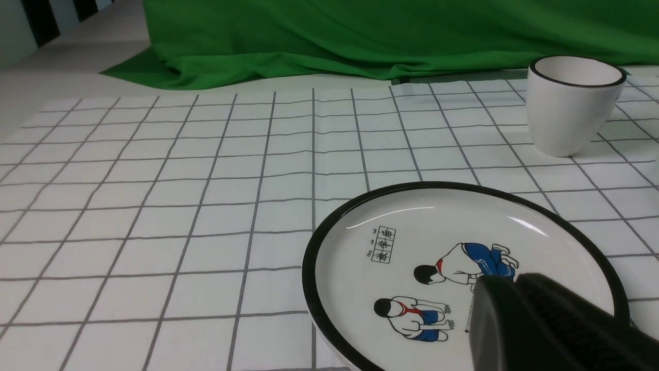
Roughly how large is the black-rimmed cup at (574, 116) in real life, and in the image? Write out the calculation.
Physical span ≈ 9.1 cm
Opposite edges: (573, 154), (578, 57)
Span in pixels = √((578 − 573)² + (154 − 57)²) = 97 px
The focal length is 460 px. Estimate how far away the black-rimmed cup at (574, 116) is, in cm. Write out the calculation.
Depth = focal length × physical span / span in pixels = 460 × 9.1 / 97 = 43.2 cm
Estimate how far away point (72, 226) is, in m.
0.371
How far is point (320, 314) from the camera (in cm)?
27.1
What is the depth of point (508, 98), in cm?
54.5
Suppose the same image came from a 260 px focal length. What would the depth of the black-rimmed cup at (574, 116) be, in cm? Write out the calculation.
Depth = focal length × physical span / span in pixels = 260 × 9.1 / 97 = 24.4 cm
